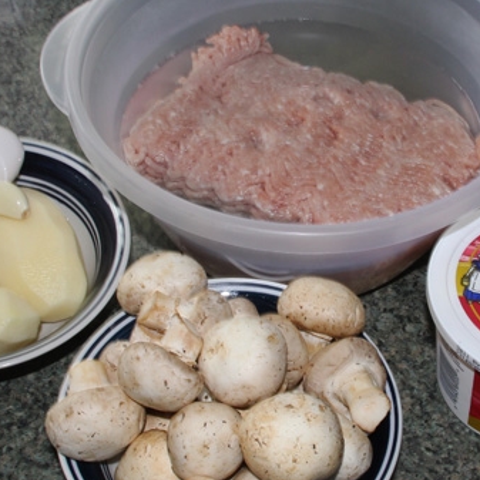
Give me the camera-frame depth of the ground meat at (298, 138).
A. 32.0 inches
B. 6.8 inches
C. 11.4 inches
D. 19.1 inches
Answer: A. 32.0 inches
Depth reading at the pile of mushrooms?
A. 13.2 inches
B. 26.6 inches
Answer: B. 26.6 inches
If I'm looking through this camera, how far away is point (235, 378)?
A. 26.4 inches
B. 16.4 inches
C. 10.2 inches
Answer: A. 26.4 inches
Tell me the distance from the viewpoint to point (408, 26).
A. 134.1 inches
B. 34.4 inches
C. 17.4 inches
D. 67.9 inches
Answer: B. 34.4 inches
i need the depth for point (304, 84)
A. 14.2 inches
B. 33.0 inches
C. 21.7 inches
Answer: B. 33.0 inches
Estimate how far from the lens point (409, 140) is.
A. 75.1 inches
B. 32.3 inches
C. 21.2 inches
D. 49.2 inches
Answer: B. 32.3 inches
